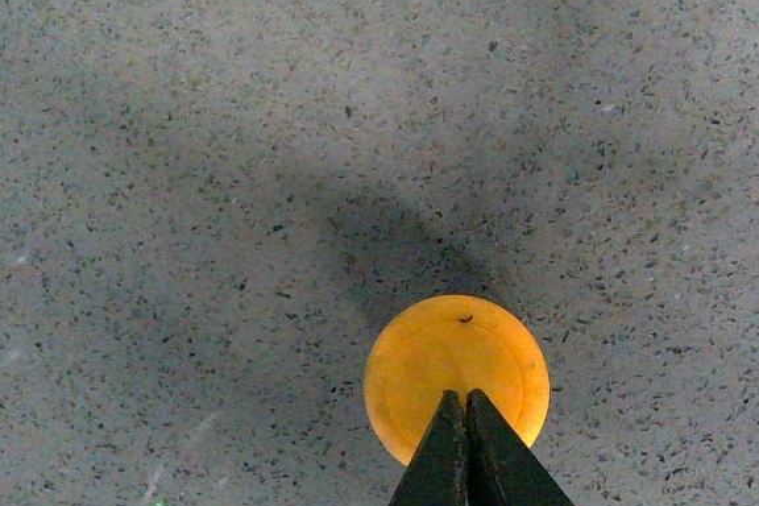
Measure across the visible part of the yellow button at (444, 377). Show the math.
Real size ≈ 3.8 cm
Edge pixels: (365, 389), (544, 362)
Size in pixels = √((544 - 365)² + (389 - 362)²) = 181 px
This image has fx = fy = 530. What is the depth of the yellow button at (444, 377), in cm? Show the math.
Distance = focal length · real size / size in pixels = 530 · 3.8 / 181 = 11.1 cm
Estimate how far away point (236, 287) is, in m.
0.20
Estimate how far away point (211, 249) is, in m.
0.20
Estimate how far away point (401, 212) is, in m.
0.19
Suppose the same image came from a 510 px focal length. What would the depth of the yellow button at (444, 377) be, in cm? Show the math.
Distance = focal length · real size / size in pixels = 510 · 3.8 / 181 = 10.7 cm
